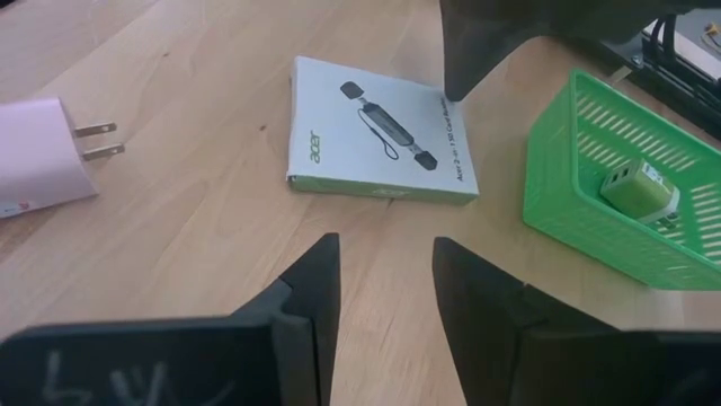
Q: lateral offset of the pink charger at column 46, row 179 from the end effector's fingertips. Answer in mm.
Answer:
left by 133
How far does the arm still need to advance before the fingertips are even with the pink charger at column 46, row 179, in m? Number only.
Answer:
0.039
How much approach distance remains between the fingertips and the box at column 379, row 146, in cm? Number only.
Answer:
11.7
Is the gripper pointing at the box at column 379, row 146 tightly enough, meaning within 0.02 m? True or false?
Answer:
True.
